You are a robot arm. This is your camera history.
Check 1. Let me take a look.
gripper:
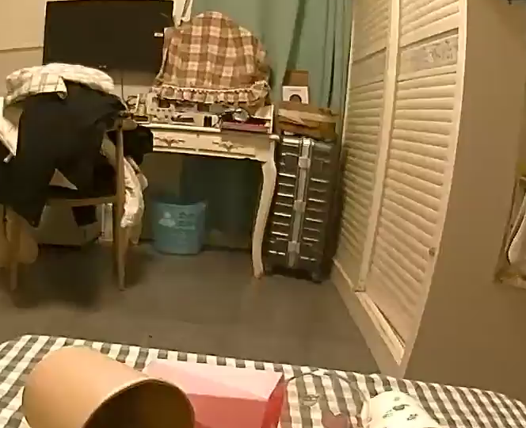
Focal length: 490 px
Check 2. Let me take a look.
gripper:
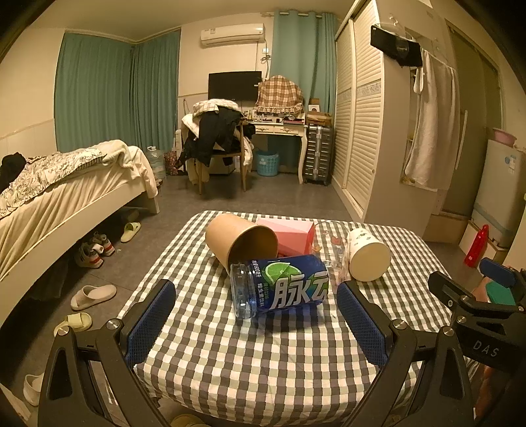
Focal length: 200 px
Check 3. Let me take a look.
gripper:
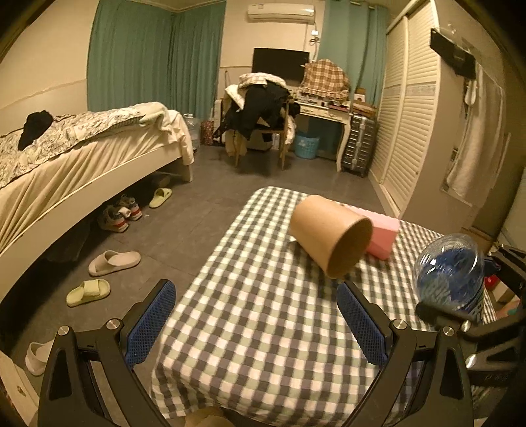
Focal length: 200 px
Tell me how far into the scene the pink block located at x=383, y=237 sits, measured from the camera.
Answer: roughly 0.25 m
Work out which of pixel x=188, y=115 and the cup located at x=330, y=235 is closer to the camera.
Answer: the cup located at x=330, y=235
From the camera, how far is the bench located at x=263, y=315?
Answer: roughly 0.19 m
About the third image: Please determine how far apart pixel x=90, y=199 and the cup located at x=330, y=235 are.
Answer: roughly 1.04 m
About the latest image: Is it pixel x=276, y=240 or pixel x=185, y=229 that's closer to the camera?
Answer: pixel x=276, y=240
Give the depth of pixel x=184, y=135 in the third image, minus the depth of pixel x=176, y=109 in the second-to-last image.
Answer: -1.33 m
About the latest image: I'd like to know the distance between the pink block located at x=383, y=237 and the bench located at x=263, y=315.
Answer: roughly 0.20 m
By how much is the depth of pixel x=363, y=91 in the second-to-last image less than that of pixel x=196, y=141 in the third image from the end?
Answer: 1.05 m
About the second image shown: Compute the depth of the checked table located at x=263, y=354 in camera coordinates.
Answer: roughly 0.19 m
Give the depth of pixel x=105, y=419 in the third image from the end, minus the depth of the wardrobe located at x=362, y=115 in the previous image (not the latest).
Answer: -1.11 m
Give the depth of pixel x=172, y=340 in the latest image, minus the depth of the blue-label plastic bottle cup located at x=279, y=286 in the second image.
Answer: -0.05 m
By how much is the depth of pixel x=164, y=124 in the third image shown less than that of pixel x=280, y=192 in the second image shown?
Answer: 1.01 m
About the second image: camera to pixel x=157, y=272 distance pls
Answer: roughly 0.29 m
